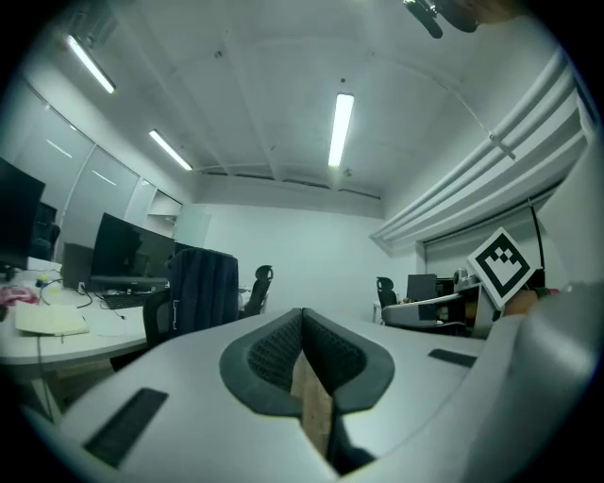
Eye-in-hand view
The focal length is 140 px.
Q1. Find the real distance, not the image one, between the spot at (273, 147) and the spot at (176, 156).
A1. 2.19 metres

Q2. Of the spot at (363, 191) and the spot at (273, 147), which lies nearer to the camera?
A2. the spot at (273, 147)

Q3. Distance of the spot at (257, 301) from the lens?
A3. 1.49 metres

